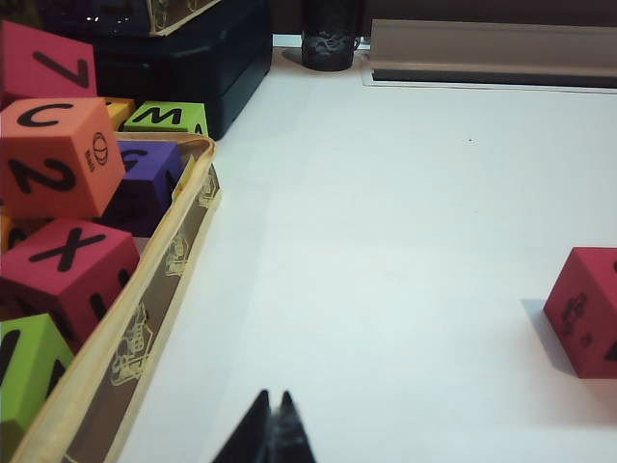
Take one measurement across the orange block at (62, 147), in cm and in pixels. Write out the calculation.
Physical span ≈ 6.7 cm
Endpoints: (62, 98), (62, 216)
Apparent span = 216 - 98 = 118 px
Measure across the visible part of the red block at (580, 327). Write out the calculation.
Physical span ≈ 6.8 cm
Endpoints: (580, 248), (580, 376)
Apparent span = 376 - 248 = 128 px
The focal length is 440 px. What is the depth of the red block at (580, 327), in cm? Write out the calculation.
Depth = focal length · physical span / apparent span = 440 · 6.8 / 128 = 23.4 cm
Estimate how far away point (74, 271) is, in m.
0.21
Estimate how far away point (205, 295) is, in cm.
27.9
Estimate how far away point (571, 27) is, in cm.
62.5
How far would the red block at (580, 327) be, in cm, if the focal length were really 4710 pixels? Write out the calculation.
Depth = focal length · physical span / apparent span = 4710 · 6.8 / 128 = 250.2 cm
